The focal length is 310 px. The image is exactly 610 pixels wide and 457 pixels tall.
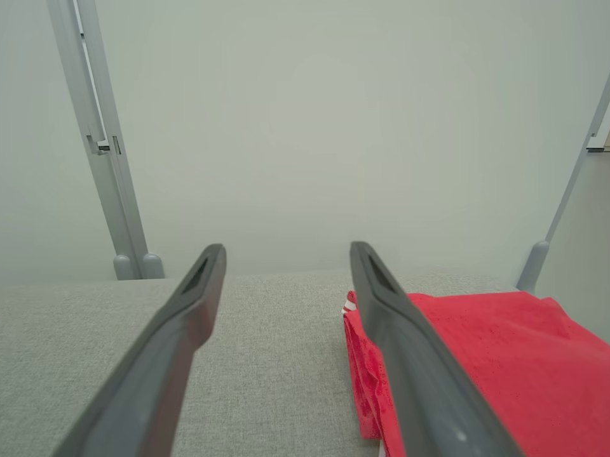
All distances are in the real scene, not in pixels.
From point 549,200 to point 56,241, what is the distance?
1.11m

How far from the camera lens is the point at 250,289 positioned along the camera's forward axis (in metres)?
0.38

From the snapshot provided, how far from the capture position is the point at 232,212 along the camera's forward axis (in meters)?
0.67

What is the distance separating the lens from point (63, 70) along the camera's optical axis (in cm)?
50.6

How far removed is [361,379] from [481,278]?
0.29m

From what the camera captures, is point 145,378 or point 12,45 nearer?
point 145,378

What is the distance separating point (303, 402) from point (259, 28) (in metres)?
0.56

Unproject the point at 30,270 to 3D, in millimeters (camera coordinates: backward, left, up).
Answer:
(-667, 639, -99)

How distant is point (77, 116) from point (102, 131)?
0.163ft

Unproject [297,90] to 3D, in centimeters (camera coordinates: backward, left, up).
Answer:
(-57.7, 1.3, 25.4)

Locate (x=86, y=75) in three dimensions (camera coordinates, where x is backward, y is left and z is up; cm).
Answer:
(-51.6, 38.5, 27.2)

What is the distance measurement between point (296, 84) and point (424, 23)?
0.24m

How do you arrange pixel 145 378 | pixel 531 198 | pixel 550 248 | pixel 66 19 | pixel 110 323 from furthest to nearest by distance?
1. pixel 550 248
2. pixel 531 198
3. pixel 66 19
4. pixel 110 323
5. pixel 145 378

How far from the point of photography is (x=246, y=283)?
1.296 ft

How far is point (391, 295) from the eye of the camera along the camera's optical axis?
0.09m

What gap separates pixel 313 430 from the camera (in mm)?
230

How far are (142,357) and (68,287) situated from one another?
0.41 metres

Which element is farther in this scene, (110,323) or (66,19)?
(66,19)

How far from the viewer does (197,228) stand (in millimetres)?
673

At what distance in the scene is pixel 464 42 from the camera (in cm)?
57.8

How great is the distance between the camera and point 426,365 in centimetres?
6.7

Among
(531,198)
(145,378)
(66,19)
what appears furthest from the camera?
(531,198)
